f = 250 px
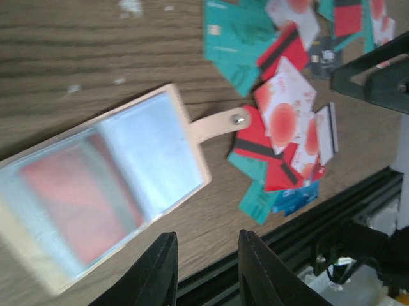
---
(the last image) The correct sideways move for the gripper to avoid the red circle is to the left.
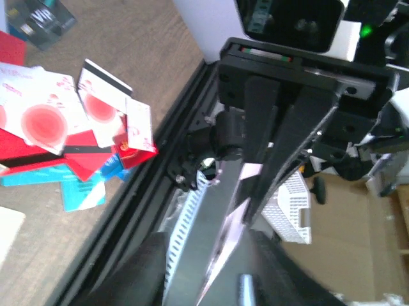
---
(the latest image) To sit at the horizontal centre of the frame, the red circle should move right.
